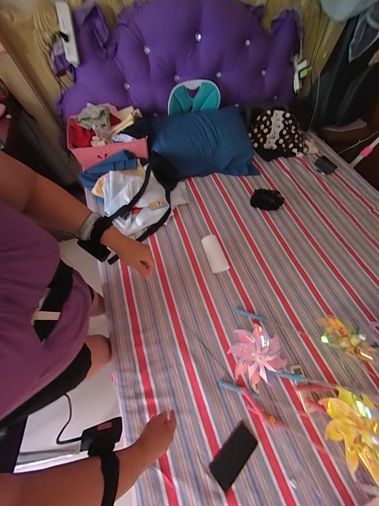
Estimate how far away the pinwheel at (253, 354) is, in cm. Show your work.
Endpoints: (239, 329), (258, 392)
Actual size ~ 25.5 cm
Size in the image = sqrt((258 - 239)**2 + (392 - 329)**2) = 66 px
Focal length ~ 160 px
Depth = focal length * actual size / size in the image = 160 * 25.5 / 66 = 61.8 cm
